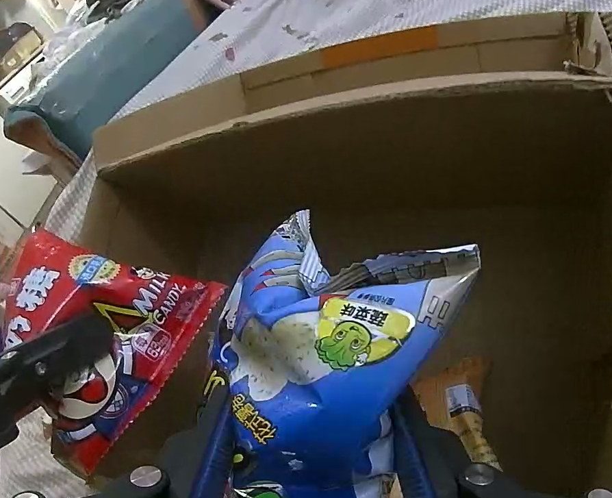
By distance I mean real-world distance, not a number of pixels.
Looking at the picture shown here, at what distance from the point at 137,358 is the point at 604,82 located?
20.3 cm

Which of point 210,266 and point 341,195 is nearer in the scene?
point 341,195

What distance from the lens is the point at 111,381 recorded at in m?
0.16

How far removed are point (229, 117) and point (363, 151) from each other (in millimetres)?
214

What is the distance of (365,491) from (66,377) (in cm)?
12.2

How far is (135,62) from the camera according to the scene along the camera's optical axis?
0.58 meters

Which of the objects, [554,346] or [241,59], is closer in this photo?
[554,346]

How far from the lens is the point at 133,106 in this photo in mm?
537

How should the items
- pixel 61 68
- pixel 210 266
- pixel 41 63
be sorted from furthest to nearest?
pixel 41 63 → pixel 61 68 → pixel 210 266

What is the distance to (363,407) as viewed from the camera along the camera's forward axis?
0.09 metres

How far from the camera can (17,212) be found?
2.14 m

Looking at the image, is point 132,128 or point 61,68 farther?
point 61,68

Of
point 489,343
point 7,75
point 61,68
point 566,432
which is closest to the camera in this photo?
point 566,432

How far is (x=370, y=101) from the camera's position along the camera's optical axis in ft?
0.48

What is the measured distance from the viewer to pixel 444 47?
0.912ft

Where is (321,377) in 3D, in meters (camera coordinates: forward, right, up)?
(0.095, 0.004, -0.030)

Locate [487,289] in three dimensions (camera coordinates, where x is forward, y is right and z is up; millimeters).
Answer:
(202, 93, -19)

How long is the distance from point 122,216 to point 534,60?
0.30 m

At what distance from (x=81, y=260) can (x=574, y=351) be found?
0.764 ft

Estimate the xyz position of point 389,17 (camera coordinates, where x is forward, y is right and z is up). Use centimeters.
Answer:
(54.5, 12.0, 34.2)

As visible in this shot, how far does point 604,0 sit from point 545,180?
0.40 meters

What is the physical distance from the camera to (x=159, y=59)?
0.63m

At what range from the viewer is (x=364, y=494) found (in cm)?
9.5
